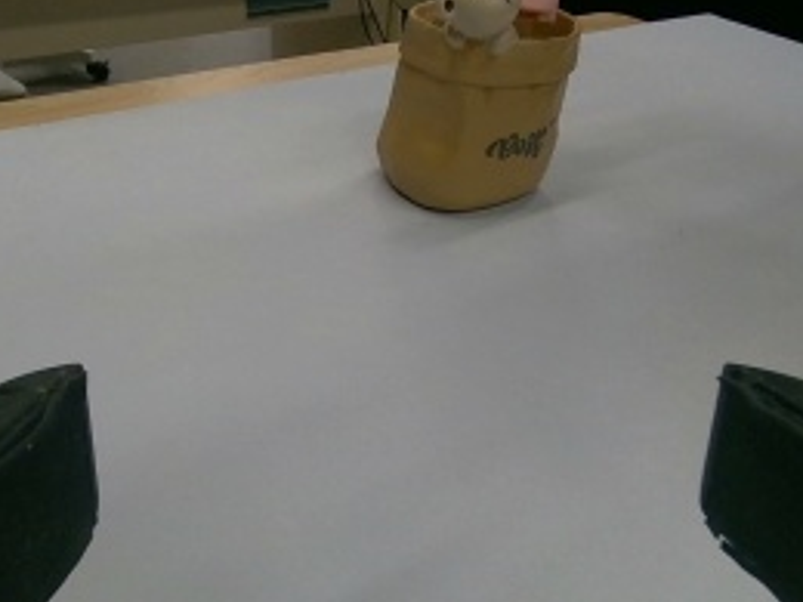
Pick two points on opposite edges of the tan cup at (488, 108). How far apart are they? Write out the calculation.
Real size ≈ 7.5 cm
Edge pixels: (394, 85), (556, 125)
Size in pixels = sqrt((556 - 394)^2 + (125 - 85)^2) = 167 px
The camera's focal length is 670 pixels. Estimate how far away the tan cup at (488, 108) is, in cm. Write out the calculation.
Distance = focal length * real size / size in pixels = 670 * 7.5 / 167 = 30.1 cm
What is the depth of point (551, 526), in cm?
18.8
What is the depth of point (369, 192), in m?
0.328
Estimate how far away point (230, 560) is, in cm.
17.6
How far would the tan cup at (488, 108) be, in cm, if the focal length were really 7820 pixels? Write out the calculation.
Distance = focal length * real size / size in pixels = 7820 * 7.5 / 167 = 351.2 cm
